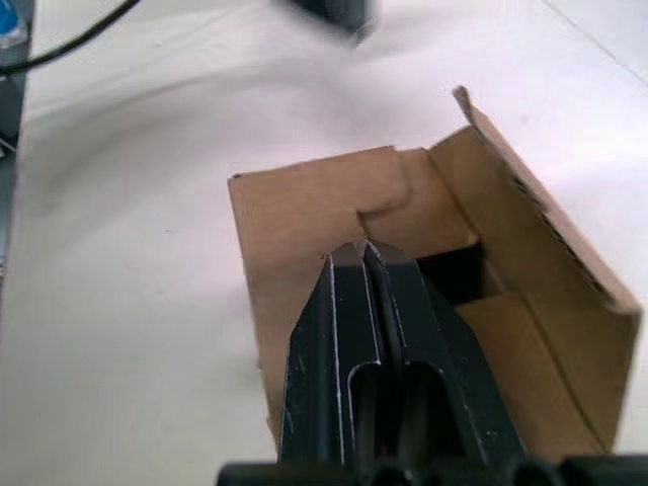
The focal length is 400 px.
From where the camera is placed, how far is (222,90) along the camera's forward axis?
224 millimetres

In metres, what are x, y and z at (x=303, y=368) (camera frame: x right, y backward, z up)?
(-0.003, -0.060, -0.020)

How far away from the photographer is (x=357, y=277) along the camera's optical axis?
75 mm

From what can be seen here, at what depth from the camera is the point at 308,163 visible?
0.399ft

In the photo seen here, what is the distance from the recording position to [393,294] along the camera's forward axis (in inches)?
2.74

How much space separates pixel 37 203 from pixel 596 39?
1.106 ft

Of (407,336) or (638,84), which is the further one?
(638,84)

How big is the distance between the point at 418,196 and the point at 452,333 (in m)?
0.064

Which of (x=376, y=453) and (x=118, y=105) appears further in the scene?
(x=118, y=105)

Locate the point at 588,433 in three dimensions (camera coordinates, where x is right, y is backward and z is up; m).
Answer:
(0.053, -0.079, -0.039)

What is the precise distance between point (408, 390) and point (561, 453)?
0.138 ft

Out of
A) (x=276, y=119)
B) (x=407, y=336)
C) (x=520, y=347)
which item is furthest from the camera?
(x=276, y=119)

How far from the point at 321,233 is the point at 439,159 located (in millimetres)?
45

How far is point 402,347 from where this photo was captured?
0.199ft

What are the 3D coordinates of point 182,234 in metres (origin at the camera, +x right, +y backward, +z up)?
(-0.063, -0.175, 0.002)

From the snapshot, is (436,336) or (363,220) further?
(363,220)

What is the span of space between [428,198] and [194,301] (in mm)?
98

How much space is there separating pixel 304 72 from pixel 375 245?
0.545 ft

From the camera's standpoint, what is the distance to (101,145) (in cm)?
20.1

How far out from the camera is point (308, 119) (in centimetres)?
21.2

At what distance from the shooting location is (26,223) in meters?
0.176

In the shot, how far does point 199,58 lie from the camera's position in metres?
0.236

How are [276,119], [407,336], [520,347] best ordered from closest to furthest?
[407,336] → [520,347] → [276,119]
